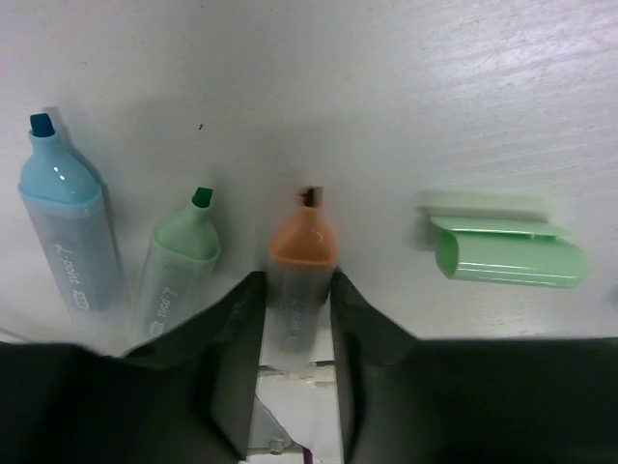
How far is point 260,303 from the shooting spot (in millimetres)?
125

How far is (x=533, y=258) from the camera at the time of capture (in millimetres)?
110

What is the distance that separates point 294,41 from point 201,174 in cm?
5.0

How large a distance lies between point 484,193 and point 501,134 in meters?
0.020

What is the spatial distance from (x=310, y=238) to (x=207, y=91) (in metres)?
0.052

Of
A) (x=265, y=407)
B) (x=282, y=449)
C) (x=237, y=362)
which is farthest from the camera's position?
(x=282, y=449)

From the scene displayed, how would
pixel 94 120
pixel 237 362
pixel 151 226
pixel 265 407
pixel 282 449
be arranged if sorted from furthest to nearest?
pixel 282 449 → pixel 265 407 → pixel 151 226 → pixel 94 120 → pixel 237 362

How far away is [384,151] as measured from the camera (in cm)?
10.9

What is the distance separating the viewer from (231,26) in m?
0.089

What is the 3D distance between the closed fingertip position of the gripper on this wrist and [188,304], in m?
0.045

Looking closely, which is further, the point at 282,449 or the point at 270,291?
the point at 282,449

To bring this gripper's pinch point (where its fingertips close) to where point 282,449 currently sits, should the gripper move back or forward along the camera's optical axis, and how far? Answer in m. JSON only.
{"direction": "forward", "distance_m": 0.091}

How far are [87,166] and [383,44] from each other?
0.097 meters

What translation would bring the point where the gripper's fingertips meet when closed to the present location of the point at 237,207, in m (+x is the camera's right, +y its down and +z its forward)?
(-0.019, -0.026, -0.023)

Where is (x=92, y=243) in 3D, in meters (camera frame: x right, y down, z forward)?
(-0.078, 0.002, 0.132)

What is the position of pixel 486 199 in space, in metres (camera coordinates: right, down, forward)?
(0.055, -0.012, 0.118)

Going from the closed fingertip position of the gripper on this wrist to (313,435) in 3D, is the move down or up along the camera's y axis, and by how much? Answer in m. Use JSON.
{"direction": "down", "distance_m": 0.119}

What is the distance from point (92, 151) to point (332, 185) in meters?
0.075

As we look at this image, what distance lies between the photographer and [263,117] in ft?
0.342

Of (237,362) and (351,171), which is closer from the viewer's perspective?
(237,362)

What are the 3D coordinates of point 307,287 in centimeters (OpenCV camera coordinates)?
(-0.1, 1.8, 13.3)

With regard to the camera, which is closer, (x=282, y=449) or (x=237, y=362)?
(x=237, y=362)

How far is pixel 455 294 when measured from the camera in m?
0.150

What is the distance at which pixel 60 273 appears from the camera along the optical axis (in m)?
0.140

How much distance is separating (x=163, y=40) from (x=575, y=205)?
128 millimetres

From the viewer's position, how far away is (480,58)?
9.0 centimetres

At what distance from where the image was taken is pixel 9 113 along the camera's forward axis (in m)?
0.108
